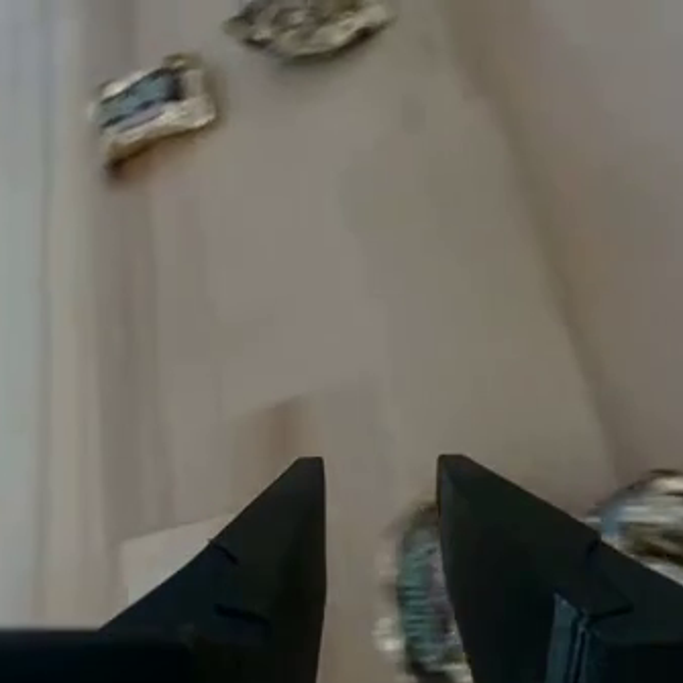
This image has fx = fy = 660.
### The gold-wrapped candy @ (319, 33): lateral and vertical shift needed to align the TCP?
9 mm to the left; 84 mm up

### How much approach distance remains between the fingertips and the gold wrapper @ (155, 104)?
143 mm

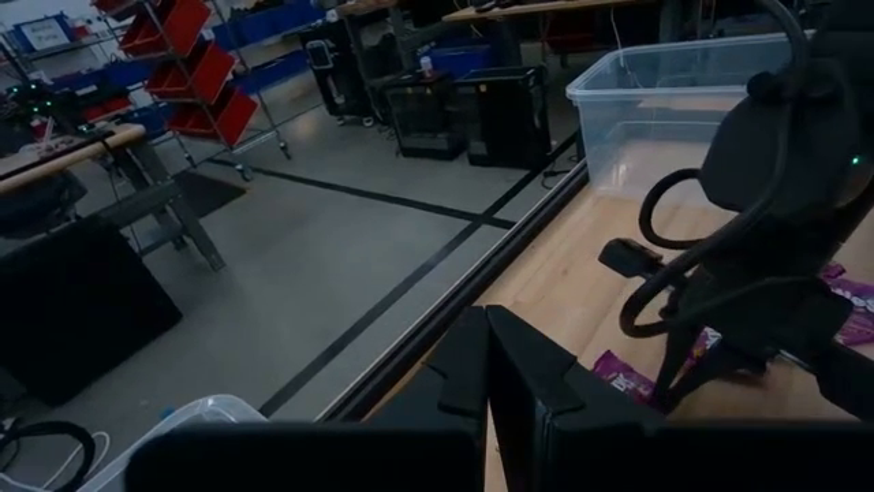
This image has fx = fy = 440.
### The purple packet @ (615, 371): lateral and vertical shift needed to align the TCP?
136 mm to the right; 166 mm down

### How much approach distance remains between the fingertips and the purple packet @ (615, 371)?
216 mm

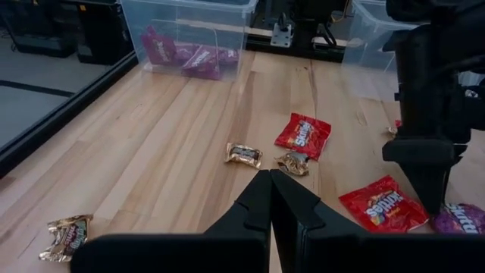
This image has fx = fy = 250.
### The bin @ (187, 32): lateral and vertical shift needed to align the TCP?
117 mm to the left; 85 mm up

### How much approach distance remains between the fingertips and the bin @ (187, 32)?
397 mm

